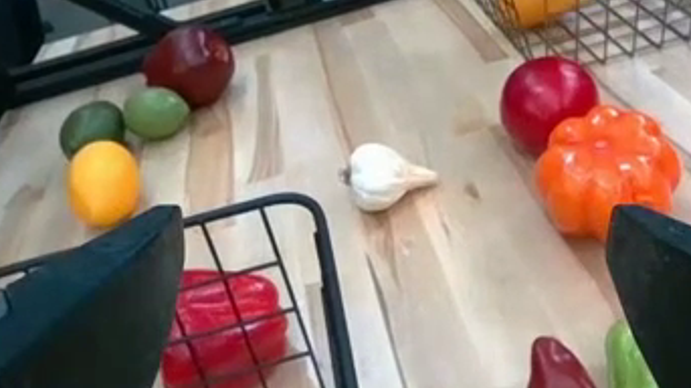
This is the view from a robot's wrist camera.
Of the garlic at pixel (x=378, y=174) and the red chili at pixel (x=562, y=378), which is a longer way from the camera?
The garlic.
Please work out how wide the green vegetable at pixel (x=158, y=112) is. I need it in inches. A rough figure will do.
2 inches.
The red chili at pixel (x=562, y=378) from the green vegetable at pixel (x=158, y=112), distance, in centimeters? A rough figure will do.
42 centimeters.
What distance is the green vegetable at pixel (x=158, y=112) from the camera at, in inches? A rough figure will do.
23 inches.
